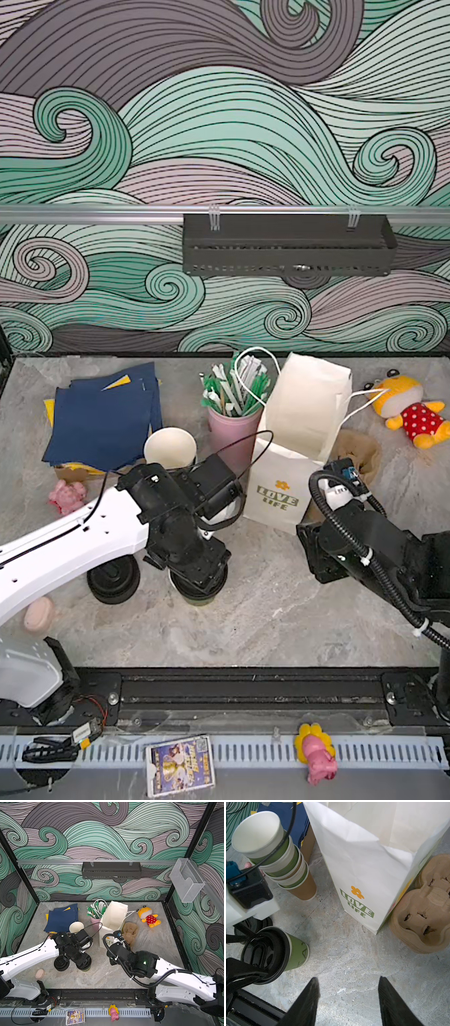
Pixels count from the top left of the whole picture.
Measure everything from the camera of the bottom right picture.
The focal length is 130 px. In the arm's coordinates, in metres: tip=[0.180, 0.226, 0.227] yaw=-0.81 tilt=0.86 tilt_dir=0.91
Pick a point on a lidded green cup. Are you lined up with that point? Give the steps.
Lidded green cup: pixel (287, 951)
Spot straight below the gripper: (362, 971)
Gap right in the image ≈ -0.125 m
Gap up in the image ≈ 0.034 m
Image right, in the arm's axes = (cos(yaw), sin(yaw)) = (cos(-0.81), sin(-0.81)) = (0.689, -0.724)
Image up, in the arm's axes = (-sin(yaw), cos(yaw)) = (0.724, 0.689)
Move = gap right × image right + gap up × image up = -0.125 × (0.689, -0.724) + 0.034 × (0.724, 0.689) = (-0.062, 0.114) m
Goal = tip + move = (0.180, 0.226) + (-0.062, 0.114) = (0.118, 0.340) m
Distance to move = √((-0.062)² + 0.114²) = 0.130 m
Lined up (within 0.02 m)? 0.130 ≥ 0.02, so no
